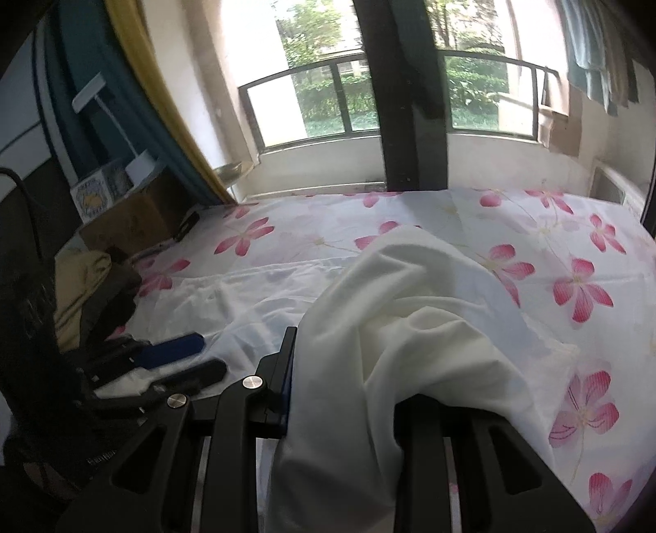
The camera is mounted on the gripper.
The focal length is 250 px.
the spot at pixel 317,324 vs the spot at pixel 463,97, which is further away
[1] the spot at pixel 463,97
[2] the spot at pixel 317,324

1

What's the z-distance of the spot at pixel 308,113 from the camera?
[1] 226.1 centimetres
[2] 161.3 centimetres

2

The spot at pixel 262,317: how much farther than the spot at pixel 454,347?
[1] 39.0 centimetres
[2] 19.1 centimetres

2

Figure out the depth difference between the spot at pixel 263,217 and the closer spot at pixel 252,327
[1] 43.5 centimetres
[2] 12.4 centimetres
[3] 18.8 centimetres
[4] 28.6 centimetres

3

